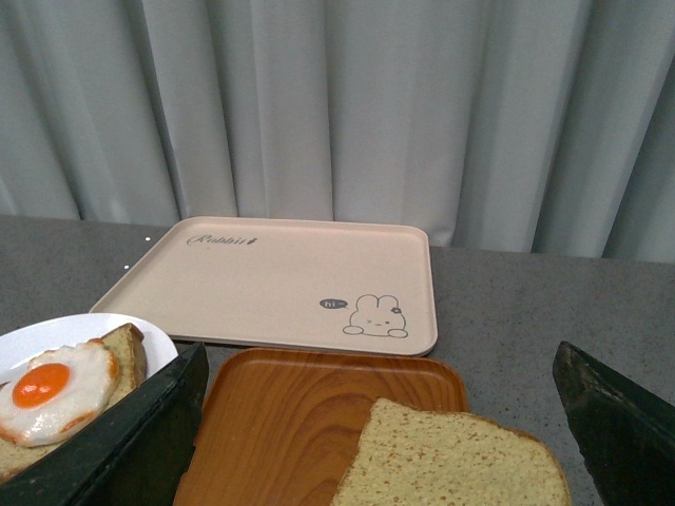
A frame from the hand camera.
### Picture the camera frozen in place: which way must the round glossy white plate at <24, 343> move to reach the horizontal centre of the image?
Right.

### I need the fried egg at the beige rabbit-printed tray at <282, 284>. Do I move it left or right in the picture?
Right.

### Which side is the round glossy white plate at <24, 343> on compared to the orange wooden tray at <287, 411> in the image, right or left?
Left.

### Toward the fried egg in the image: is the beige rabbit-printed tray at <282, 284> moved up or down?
Down.

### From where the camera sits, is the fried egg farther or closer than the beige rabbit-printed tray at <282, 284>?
Closer.

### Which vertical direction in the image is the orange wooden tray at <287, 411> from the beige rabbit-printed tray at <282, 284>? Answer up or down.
Down.

